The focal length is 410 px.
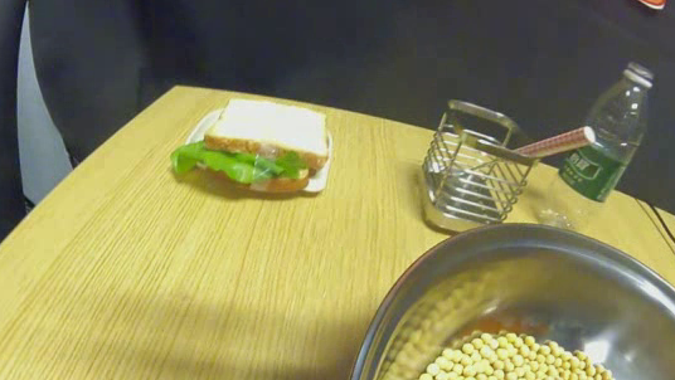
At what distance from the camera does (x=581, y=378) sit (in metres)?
0.182

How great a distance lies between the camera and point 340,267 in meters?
0.248

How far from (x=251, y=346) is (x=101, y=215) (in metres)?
0.151

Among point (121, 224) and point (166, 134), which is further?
point (166, 134)

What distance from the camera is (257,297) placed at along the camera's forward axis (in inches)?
8.25

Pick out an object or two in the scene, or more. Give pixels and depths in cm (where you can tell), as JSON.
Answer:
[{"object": "steel pot", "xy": [578, 300], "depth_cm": 20.4}, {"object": "plastic bottle", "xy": [603, 149]}, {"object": "wire basket", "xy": [471, 174]}, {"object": "plate", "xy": [319, 183]}]

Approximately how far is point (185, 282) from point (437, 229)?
0.199 m

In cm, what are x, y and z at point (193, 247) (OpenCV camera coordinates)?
(-8.9, 3.9, 23.2)

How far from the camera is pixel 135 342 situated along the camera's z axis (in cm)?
16.3

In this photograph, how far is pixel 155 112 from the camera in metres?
0.404

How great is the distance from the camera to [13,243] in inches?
7.65

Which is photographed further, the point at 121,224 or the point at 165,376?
the point at 121,224

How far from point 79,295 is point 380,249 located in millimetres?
197

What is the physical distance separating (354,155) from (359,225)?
12.2 cm

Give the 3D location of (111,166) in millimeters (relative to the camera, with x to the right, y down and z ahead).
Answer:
(-185, -28, 293)

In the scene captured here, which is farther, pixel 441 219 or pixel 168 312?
pixel 441 219

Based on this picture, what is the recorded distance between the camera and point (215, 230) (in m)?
0.251

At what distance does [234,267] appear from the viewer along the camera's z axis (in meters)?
0.226
